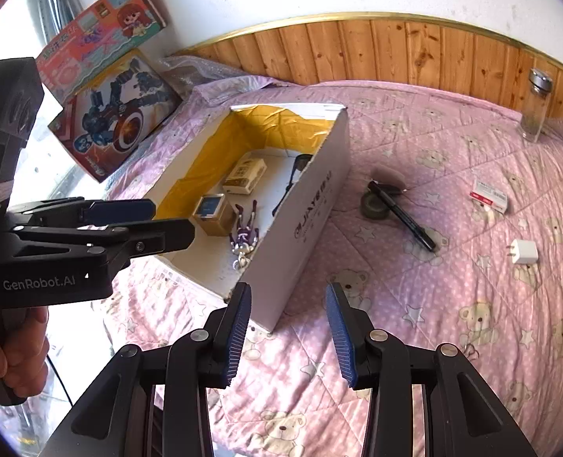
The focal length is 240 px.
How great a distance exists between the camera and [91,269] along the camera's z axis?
70 millimetres

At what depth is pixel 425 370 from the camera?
2.40 inches

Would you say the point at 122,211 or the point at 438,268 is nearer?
the point at 122,211

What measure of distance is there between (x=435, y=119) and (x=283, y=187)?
39.0cm

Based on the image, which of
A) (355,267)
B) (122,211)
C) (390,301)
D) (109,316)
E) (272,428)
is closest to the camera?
(122,211)

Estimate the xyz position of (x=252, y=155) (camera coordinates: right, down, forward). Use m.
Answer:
(-0.060, -0.151, 0.485)

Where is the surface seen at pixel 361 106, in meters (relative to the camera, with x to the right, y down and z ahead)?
(0.197, -0.301, 0.520)

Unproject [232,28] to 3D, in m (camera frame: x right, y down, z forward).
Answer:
(-0.165, -0.661, 0.588)

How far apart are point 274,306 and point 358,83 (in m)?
0.642

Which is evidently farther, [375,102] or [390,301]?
[375,102]

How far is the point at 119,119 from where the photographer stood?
644mm

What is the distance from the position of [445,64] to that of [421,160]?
0.348 meters

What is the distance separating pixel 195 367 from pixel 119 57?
1010 millimetres

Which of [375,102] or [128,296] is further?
[375,102]

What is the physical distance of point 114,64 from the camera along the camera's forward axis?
56.6 cm

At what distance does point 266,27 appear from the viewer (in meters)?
0.548

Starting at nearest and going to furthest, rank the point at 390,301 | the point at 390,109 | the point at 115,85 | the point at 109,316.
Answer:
the point at 390,301 < the point at 109,316 < the point at 390,109 < the point at 115,85

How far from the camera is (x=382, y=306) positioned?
0.841 feet

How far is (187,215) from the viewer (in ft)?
1.303

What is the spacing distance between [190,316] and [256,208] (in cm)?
20.1

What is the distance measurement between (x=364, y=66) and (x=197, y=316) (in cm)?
71.3

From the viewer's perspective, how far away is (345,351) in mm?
78

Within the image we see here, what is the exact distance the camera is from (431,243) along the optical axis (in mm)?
272
